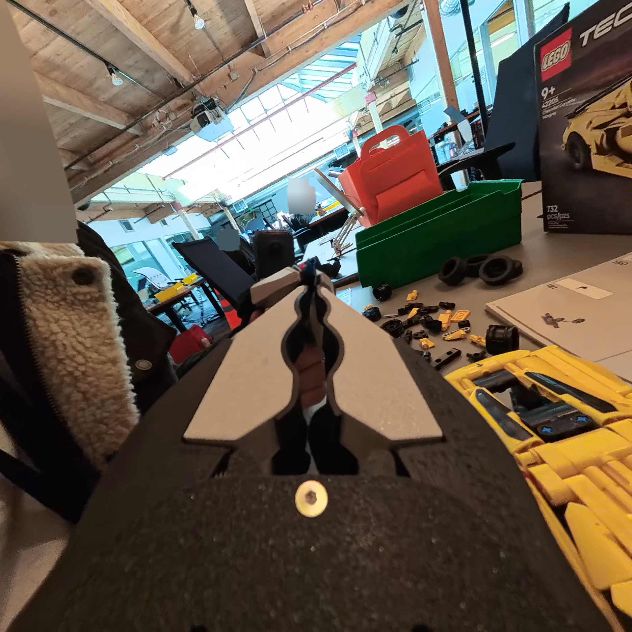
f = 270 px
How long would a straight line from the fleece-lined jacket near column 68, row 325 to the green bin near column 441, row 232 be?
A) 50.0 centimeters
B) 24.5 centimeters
A
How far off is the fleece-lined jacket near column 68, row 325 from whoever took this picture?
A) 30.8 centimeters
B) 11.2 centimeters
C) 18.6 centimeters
C
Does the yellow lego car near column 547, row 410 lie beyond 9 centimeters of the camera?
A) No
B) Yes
B
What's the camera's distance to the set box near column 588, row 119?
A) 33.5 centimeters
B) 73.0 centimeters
A
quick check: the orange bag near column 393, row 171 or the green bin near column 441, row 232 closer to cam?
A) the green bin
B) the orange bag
A
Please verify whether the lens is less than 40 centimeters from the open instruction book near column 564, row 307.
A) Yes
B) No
A
